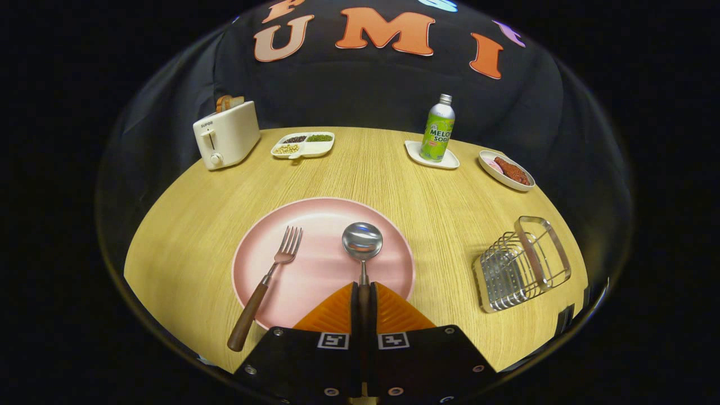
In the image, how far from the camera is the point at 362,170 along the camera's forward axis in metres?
0.382

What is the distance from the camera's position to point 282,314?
5.84 inches

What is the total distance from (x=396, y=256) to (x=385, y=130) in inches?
21.98

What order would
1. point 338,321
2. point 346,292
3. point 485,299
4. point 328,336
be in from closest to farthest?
point 328,336, point 338,321, point 346,292, point 485,299

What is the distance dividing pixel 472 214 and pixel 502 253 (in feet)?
0.427

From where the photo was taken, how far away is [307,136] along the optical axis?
0.480m

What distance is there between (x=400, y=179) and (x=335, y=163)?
0.494ft

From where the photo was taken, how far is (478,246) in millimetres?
239

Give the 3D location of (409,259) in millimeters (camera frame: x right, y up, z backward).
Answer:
(49, -63, -193)

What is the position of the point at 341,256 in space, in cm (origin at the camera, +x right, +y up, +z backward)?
(-2.8, -6.5, -21.7)

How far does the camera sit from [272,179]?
0.344 metres

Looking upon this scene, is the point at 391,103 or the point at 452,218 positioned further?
the point at 391,103

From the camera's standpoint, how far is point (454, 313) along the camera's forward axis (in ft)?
0.526

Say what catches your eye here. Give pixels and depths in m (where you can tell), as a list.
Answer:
- fork (258, 296): 0.134 m
- wire cutlery holder (520, 264)
- spoon (362, 243)
- table (192, 247)
- pink plate (315, 282): 0.187 m

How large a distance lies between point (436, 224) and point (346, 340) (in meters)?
0.246

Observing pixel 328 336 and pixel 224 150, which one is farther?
pixel 224 150

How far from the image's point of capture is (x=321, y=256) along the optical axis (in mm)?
215

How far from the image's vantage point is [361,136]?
536mm
